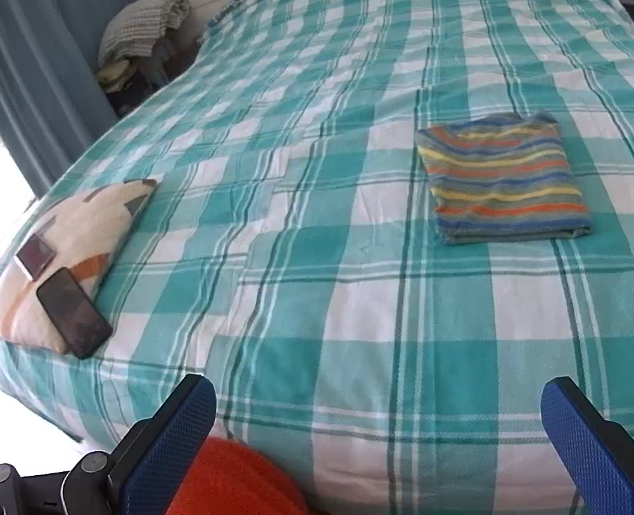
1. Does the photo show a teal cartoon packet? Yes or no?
No.
2. Assess if the spot at (236, 82) is at a larger distance from the camera than the patterned pillow located at (71, 240). Yes or no? If something is missing from the image, reply "not visible".
Yes.
3. Can you tell how far the black phone located at (74, 312) is from the camera (cm)? If something is missing from the image, reply "not visible".
Approximately 53.0cm.
